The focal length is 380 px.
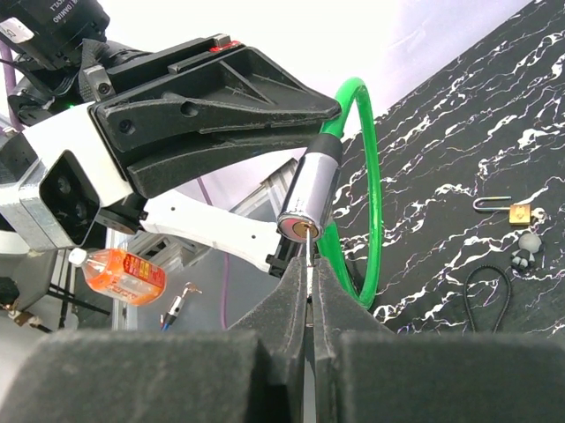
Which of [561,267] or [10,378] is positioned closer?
[561,267]

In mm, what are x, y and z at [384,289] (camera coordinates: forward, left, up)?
(582, -159, -121)

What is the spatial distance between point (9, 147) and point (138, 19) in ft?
1.683

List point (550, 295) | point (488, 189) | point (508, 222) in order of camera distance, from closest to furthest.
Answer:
point (550, 295), point (508, 222), point (488, 189)

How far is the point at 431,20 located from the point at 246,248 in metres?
0.563

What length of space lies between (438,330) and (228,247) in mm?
313

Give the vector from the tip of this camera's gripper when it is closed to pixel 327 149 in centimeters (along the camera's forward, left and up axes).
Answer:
(3.7, -1.1, 5.1)

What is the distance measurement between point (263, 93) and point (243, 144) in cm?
3.2

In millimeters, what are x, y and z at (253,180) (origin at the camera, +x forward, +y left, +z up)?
(881, 63, 71)

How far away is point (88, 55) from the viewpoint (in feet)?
0.773

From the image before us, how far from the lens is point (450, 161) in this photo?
0.625 m

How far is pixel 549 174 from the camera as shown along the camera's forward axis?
51.5 cm

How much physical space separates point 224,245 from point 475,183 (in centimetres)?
39.6

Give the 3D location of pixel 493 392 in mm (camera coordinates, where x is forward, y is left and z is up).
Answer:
(29, -17, -15)

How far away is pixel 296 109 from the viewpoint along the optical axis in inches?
8.11

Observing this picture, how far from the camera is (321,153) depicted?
18.2cm

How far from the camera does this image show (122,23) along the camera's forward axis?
2.010ft

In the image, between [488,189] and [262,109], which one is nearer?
[262,109]

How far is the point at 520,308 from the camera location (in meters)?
0.456

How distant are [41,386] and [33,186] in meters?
0.183

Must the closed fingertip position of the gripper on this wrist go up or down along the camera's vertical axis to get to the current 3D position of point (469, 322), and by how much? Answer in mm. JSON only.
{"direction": "down", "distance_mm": 127}

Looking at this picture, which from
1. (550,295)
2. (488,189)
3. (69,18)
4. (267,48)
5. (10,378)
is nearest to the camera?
(69,18)

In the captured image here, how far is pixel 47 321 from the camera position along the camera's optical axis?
2.498 m

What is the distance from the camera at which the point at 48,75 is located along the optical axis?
0.948 ft

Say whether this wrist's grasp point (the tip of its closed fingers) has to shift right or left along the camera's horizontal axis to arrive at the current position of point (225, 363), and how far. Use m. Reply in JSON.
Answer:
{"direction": "left", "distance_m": 0.016}

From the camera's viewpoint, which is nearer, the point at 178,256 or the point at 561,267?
the point at 561,267

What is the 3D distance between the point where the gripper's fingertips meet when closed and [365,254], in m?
0.505
